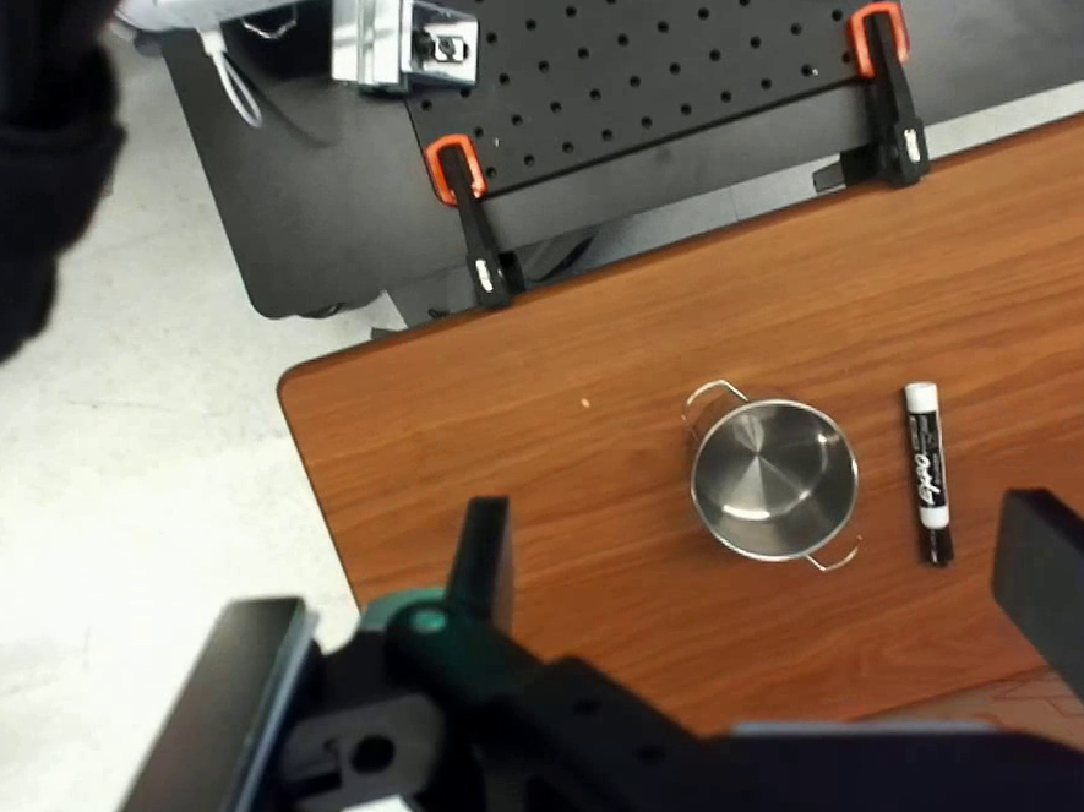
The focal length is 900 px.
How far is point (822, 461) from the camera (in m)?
0.578
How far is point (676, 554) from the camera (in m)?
0.610
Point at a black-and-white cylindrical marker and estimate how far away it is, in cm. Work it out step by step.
Position in the image: (926, 462)
Edge pixels: (919, 383), (938, 565)
Size in pixels = √((938 - 919)² + (565 - 383)²) = 183 px
Physical size ≈ 12.4 cm
Distance from the camera = focal length × physical size / size in pixels = 900 × 12.4 / 183 = 61.0 cm
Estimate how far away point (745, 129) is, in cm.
59.3
